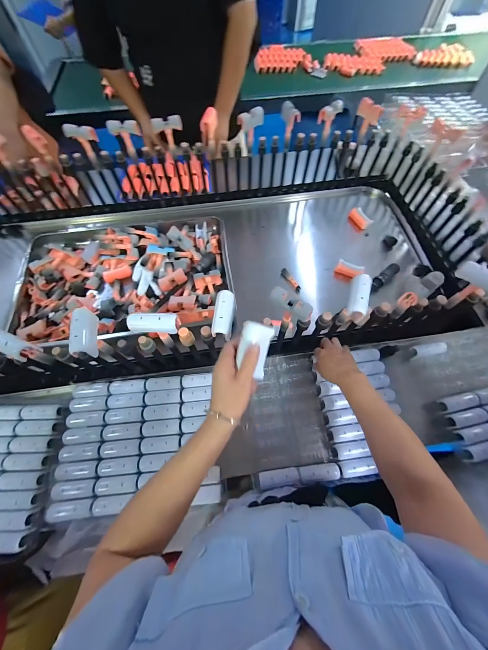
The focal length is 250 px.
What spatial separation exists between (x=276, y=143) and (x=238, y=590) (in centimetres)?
95.5

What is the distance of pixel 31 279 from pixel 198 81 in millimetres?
805

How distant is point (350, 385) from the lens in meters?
0.461

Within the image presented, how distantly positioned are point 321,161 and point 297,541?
3.190 ft

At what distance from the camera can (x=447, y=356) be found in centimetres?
59.7

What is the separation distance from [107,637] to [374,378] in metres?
0.566

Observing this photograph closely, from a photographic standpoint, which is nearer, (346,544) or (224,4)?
(346,544)

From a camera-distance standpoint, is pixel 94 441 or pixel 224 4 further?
pixel 224 4

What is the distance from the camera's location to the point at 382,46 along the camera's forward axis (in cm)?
155.2

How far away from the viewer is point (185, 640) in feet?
0.581

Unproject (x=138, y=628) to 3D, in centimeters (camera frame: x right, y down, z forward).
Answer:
(-8.5, 24.4, 20.4)

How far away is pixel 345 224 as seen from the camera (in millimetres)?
1043

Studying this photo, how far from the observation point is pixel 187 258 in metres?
0.761

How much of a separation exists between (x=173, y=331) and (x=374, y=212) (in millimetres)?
902

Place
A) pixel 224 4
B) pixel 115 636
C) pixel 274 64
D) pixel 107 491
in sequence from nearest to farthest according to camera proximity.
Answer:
pixel 115 636 < pixel 107 491 < pixel 224 4 < pixel 274 64

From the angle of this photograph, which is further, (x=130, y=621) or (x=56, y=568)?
(x=56, y=568)

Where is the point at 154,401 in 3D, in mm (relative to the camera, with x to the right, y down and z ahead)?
(-195, 167, 556)

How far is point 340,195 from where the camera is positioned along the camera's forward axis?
0.990 metres

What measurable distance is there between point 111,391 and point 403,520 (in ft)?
1.846

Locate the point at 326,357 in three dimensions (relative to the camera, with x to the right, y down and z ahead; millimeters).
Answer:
(165, 66, 509)

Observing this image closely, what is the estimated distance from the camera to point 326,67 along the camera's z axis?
1.445m

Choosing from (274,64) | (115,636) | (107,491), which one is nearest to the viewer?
(115,636)

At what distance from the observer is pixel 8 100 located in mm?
776
